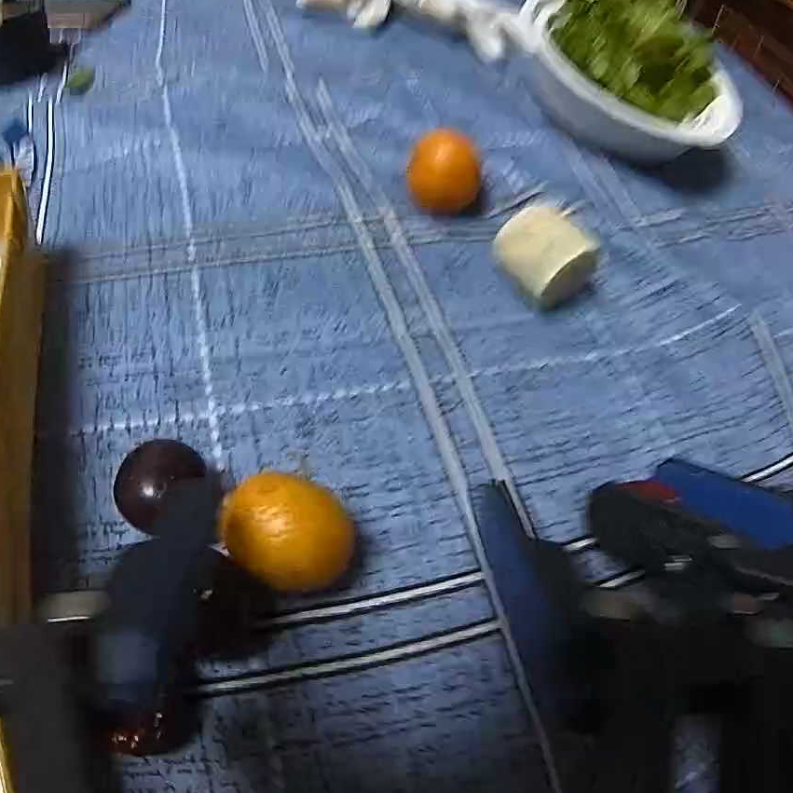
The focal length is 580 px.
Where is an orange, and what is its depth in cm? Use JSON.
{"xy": [287, 528], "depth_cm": 12.9}
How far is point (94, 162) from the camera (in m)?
0.256
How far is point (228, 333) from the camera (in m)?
0.200
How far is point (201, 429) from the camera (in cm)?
17.6
